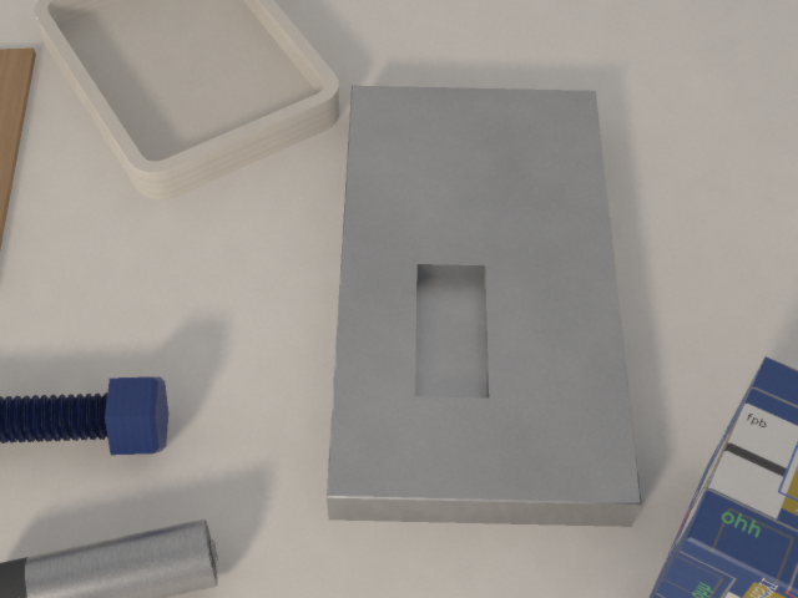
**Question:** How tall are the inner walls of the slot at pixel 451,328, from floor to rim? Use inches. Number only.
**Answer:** 0.3

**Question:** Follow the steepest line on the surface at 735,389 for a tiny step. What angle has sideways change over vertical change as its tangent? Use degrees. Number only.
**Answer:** 90

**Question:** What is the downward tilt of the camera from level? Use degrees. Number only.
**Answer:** 55

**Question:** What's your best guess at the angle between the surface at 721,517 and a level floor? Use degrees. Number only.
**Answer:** 0

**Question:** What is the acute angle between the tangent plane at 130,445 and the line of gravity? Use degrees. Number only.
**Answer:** 30

